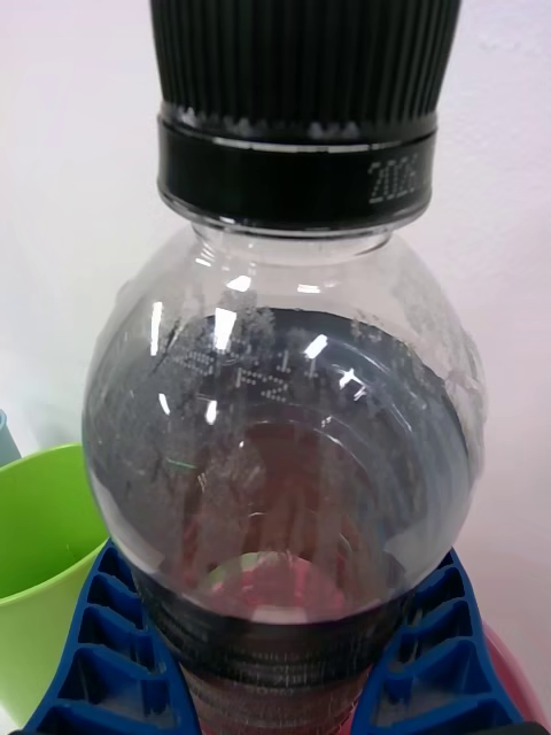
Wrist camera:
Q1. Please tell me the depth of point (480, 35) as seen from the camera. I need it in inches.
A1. 8.2 in from the camera.

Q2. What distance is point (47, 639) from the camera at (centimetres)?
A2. Approximately 27.1 cm.

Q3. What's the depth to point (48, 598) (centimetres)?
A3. Maybe 26.0 cm.

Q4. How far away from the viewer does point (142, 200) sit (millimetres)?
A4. Depth: 315 mm.

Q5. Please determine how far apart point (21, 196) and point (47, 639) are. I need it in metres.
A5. Just about 0.329 m.

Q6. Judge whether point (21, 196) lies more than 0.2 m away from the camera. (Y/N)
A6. Y

